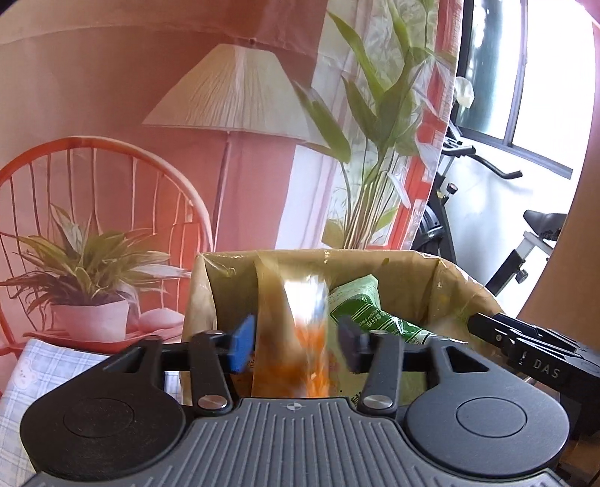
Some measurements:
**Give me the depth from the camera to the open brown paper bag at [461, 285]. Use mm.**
283 mm

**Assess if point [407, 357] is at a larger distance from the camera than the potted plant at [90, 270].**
no

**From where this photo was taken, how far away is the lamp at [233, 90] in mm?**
308 mm

